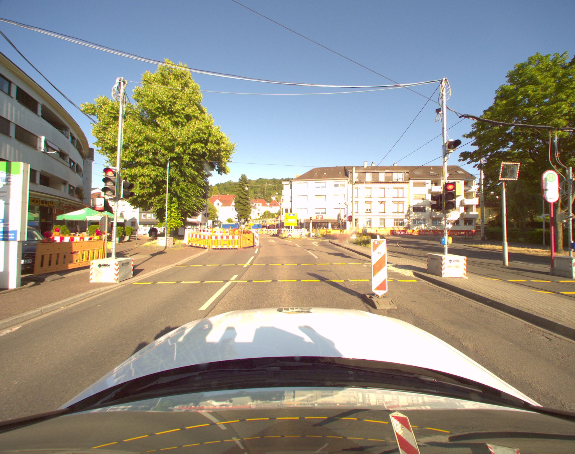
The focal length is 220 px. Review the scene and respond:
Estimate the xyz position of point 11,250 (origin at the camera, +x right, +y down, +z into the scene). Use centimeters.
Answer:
(-683, 59, 525)

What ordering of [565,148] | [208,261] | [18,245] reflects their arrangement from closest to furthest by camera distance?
[18,245] → [208,261] → [565,148]

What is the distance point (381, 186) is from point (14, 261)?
50489 millimetres

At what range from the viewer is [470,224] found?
47053mm

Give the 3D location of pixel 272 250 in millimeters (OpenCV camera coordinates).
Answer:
(-1218, 1631, 14168)

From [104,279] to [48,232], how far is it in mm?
2319

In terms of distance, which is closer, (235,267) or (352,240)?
(235,267)

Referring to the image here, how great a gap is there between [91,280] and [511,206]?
35.8 meters

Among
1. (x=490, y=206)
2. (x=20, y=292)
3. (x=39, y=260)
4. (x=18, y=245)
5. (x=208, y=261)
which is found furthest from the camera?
(x=490, y=206)

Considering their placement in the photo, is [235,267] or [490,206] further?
[490,206]

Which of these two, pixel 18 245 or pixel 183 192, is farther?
pixel 183 192

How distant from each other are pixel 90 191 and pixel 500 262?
149 feet

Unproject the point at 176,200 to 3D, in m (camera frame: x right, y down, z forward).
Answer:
(-8.84, -1.88, 16.60)

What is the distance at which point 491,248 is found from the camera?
1576 cm

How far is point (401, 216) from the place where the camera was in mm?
46769

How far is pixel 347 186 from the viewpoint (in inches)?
1872

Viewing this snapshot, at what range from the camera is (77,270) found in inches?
305

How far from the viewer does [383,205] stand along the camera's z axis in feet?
155

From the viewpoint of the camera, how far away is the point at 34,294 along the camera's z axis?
4.78 metres

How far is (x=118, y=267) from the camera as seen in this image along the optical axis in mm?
6195

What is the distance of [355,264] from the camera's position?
864 cm

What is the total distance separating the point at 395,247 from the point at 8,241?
1948 cm

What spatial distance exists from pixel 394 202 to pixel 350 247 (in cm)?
3707
